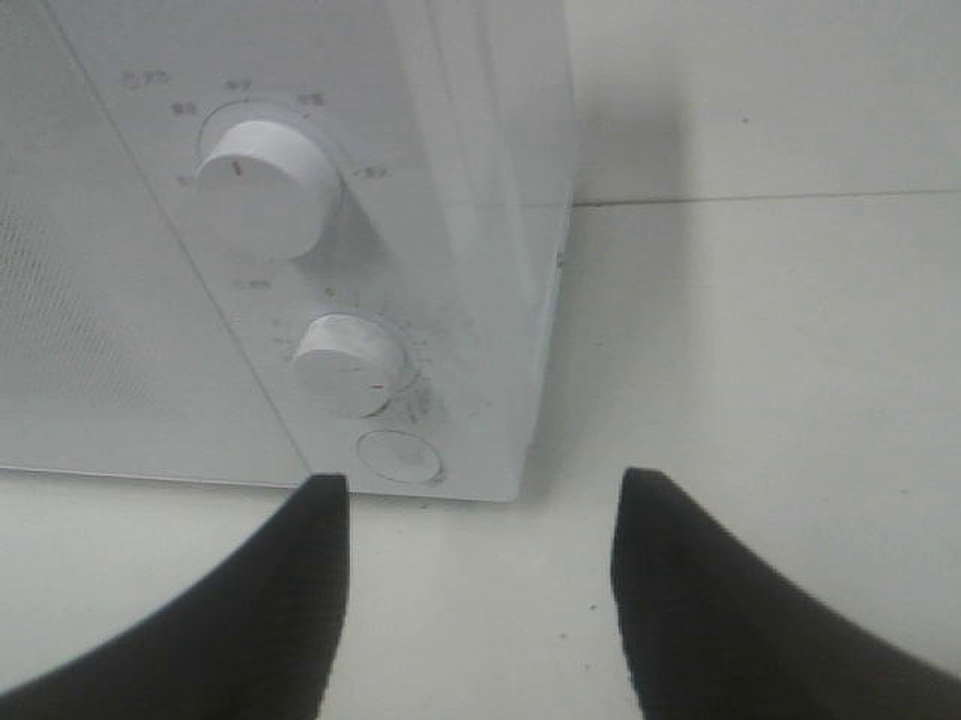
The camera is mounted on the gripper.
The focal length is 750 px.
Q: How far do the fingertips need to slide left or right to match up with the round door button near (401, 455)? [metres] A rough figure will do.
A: 0.03 left
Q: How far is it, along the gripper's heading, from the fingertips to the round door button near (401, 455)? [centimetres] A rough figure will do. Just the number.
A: 17
